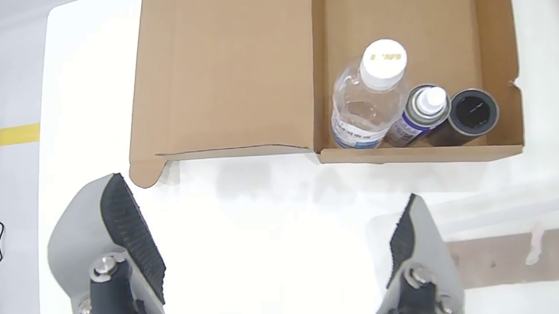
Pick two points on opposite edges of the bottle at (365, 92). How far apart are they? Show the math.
Real size ≈ 6.0 cm
Edge pixels: (333, 90), (405, 96)
Size in the image = √((405 - 333)² + (96 - 90)²) = 72 px
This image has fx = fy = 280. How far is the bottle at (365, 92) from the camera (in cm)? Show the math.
Depth = focal length × real size / size in the image = 280 × 6.0 / 72 = 23.3 cm
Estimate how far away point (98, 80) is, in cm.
45.0
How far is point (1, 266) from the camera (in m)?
1.336
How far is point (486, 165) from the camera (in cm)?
34.0
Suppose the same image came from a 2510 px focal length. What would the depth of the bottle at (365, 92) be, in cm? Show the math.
Depth = focal length × real size / size in the image = 2510 × 6.0 / 72 = 209.2 cm
